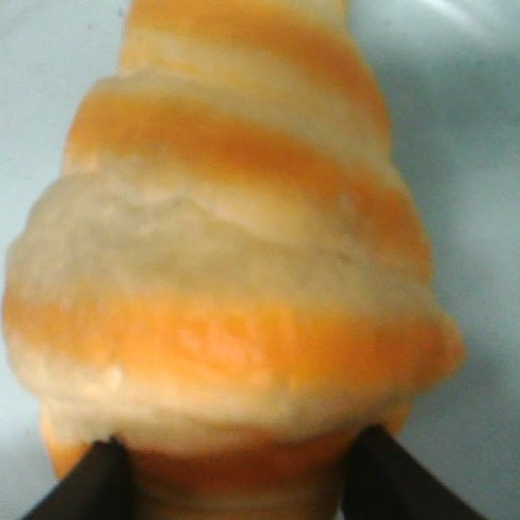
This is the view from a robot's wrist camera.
the bread at [222, 306] depth value:
9.1 centimetres
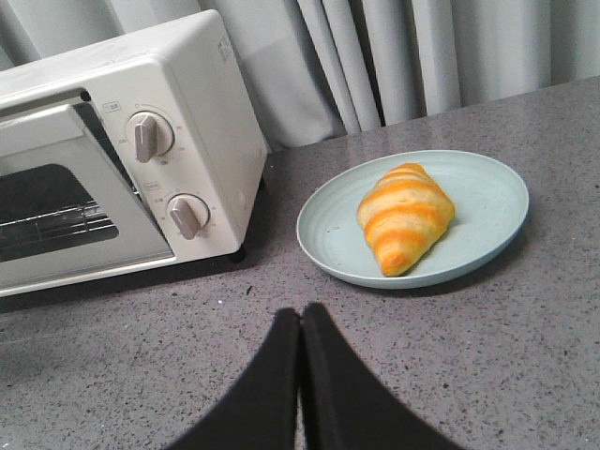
the oven at [207, 123] depth value:
40.2 centimetres
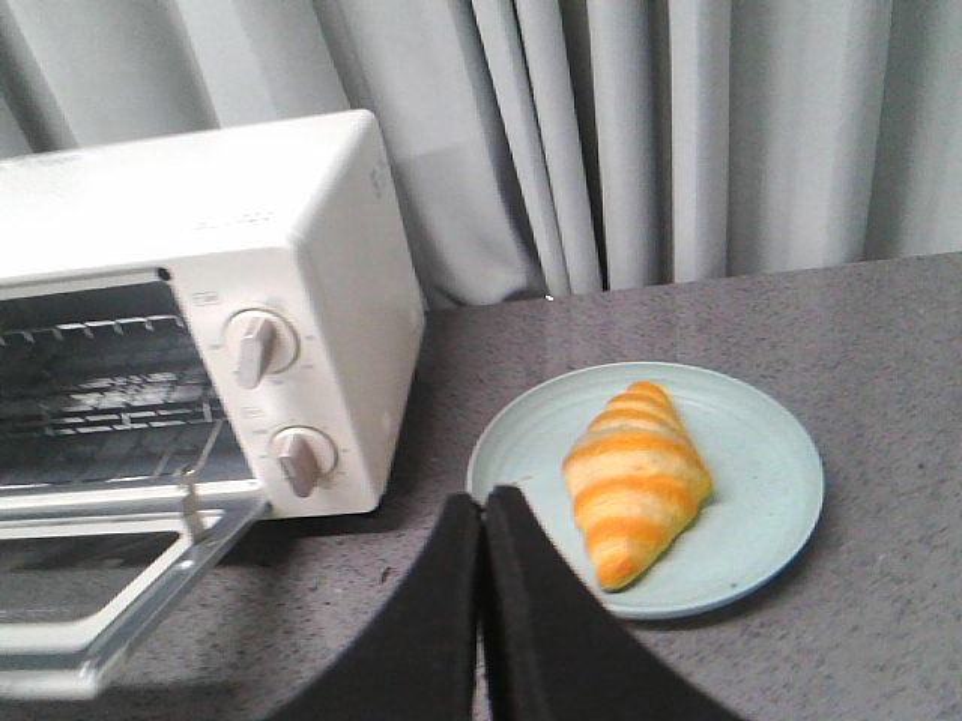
the bread at [635, 478] depth value:
40.0 centimetres
